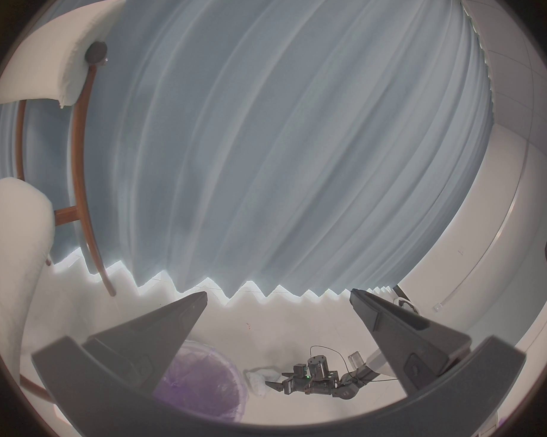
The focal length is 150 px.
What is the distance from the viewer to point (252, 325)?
60.8cm

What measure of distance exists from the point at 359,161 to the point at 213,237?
0.554 m

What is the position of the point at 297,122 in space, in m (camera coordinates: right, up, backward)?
(0.064, 0.257, -0.370)

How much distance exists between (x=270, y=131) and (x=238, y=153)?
0.103 m

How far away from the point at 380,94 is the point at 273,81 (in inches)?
15.77

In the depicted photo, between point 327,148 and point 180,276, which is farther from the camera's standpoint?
point 180,276

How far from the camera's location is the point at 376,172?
531mm

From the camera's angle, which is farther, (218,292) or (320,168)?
(218,292)

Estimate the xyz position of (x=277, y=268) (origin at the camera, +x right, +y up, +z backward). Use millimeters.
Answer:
(19, -234, -697)

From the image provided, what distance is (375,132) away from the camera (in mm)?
409

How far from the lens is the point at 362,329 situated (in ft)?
2.758

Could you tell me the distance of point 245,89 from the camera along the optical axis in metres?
0.251

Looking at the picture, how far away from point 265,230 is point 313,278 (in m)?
0.471

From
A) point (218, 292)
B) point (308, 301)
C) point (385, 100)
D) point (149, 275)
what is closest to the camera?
point (385, 100)

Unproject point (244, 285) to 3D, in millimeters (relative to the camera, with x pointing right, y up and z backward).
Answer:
(-155, -363, -786)

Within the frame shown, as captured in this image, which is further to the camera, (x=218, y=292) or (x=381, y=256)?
(x=381, y=256)

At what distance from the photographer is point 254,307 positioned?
69.9cm

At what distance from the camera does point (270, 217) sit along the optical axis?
1.518 feet

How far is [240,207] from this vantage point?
50.5 centimetres

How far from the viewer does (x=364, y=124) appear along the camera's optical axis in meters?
0.418

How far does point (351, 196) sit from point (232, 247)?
46.4cm

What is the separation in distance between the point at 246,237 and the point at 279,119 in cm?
37.8

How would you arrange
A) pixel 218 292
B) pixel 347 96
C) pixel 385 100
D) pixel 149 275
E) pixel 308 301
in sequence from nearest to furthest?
pixel 347 96
pixel 385 100
pixel 149 275
pixel 218 292
pixel 308 301
